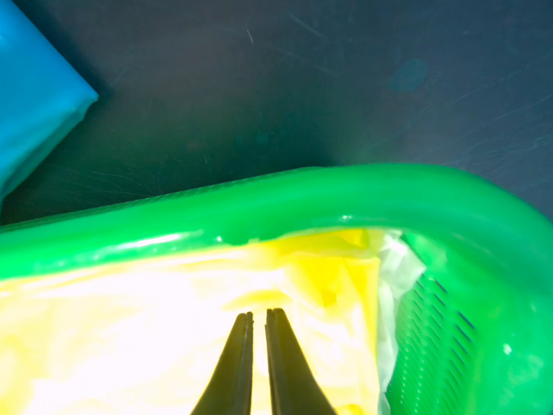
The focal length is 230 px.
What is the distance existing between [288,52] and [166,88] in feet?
0.235

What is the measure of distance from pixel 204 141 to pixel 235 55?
0.161ft

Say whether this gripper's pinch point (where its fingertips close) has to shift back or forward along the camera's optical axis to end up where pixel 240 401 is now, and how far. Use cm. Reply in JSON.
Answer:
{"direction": "back", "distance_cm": 3.9}

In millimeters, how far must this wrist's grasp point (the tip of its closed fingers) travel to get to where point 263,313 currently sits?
45

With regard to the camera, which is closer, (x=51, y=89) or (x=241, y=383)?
(x=241, y=383)

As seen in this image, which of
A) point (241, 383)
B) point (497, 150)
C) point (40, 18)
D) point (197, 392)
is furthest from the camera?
point (197, 392)

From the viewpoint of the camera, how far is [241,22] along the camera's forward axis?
117 millimetres

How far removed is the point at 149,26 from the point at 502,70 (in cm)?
18.6

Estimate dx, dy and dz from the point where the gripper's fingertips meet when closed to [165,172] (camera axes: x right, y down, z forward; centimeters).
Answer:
(-7.2, -7.2, 5.6)

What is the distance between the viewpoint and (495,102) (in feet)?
0.453

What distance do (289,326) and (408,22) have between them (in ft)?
0.471

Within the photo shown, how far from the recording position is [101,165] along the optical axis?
14.8 cm

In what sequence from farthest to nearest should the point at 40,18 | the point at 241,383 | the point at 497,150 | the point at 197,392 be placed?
the point at 197,392
the point at 497,150
the point at 40,18
the point at 241,383

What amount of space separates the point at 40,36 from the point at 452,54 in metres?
0.213

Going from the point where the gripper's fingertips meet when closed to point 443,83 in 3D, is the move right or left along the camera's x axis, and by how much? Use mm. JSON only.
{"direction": "right", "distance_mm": 93}

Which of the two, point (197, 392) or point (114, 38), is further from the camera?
point (197, 392)

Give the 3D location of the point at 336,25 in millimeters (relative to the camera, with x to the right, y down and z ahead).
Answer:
(30, -86, 119)

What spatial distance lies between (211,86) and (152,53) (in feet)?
0.116

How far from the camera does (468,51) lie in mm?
127

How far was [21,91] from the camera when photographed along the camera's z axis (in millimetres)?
109

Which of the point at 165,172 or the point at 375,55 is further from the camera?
the point at 165,172

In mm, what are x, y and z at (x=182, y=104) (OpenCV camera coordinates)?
(-57, -57, 133)

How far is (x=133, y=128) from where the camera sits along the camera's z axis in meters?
0.138

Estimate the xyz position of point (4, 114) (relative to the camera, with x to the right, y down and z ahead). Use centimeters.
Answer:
(-15.0, -4.8, 11.2)

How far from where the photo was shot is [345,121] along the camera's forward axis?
0.460 ft

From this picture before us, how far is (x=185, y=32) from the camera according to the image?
11.7cm

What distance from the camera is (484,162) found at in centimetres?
15.3
